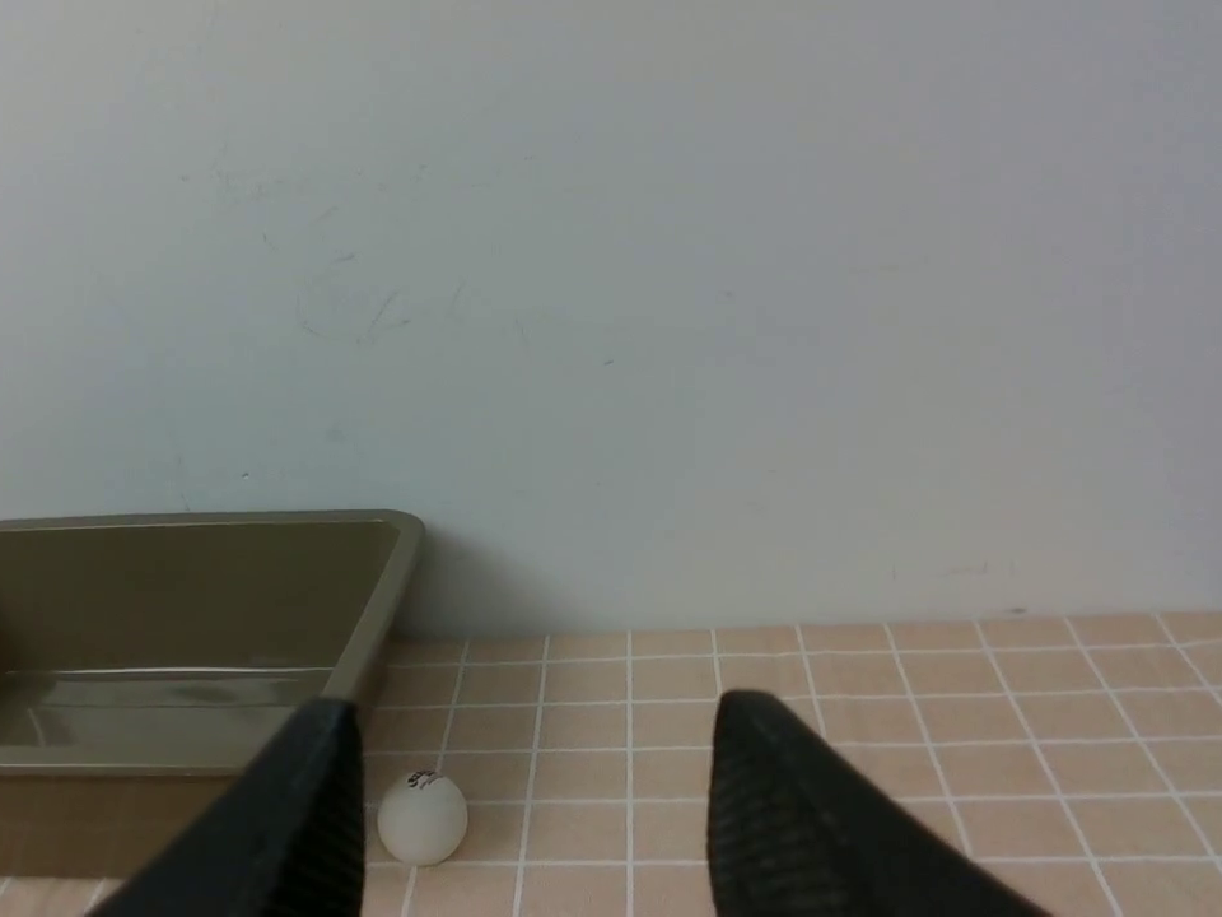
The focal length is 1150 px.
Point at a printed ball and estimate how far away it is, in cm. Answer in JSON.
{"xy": [423, 804], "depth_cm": 50.4}
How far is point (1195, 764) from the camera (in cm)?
52.9
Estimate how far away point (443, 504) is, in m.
0.663
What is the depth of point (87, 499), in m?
0.685
